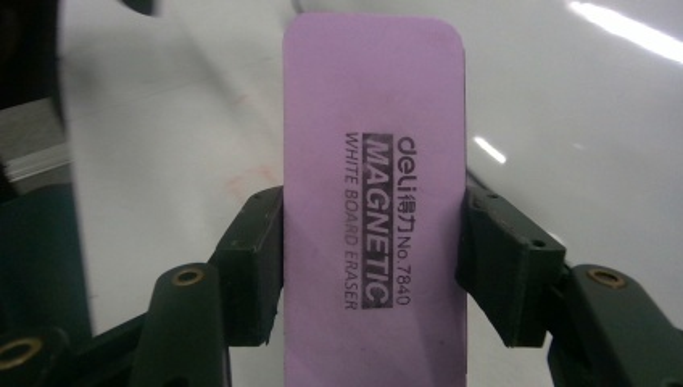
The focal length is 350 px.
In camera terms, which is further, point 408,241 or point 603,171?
point 603,171

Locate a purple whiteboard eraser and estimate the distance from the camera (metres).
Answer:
(374,186), 0.091 metres

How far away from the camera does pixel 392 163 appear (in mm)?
90

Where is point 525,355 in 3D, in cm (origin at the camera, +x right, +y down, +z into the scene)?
(8.3, 7.2, 15.5)

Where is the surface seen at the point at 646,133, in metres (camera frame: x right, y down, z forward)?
(0.214, -0.043, 0.242)

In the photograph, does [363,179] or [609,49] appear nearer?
[363,179]

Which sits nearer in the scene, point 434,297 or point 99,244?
point 434,297

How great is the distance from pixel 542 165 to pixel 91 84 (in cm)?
34.1

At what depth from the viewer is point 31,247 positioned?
0.928ft

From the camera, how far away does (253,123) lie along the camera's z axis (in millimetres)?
251

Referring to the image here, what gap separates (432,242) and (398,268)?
12 millimetres

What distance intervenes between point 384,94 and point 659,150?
0.821 feet

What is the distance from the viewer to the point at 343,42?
8.6cm

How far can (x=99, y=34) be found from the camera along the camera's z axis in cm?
32.2

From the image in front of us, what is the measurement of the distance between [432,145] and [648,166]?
0.22 m

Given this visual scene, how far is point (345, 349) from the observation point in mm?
93

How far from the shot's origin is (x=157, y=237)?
0.20 metres

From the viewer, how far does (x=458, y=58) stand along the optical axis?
0.09 m
